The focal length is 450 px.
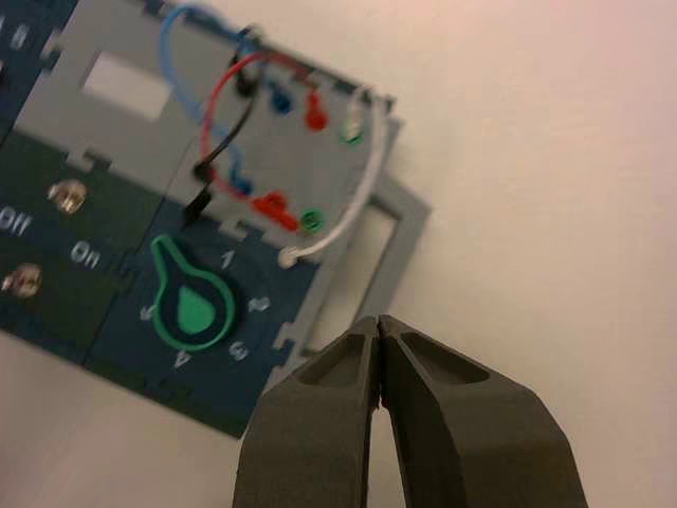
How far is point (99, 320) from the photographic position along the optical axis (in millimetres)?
259

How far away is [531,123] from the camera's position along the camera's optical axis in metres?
0.350

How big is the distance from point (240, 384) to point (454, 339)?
16.5cm

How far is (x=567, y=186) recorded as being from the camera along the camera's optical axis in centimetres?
34.6

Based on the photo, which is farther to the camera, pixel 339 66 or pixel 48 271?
pixel 339 66

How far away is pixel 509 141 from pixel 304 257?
0.200 meters

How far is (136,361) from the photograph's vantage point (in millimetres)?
257

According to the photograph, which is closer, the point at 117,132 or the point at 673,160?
the point at 117,132

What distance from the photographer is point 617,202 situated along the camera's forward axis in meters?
0.344

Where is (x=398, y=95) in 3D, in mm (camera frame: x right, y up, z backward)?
(47, 125, -353)

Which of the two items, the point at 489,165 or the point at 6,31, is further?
the point at 489,165

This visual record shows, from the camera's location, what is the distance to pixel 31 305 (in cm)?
26.0

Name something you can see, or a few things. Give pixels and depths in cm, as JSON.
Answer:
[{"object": "knob", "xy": [195, 309], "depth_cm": 23.8}]

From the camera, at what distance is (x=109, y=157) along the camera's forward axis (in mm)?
266

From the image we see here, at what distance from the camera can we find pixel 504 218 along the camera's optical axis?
13.56 inches

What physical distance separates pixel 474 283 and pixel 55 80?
30.7cm

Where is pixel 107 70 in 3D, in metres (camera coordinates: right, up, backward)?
(-0.137, 0.109, -0.270)

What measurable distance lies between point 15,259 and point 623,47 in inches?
18.08
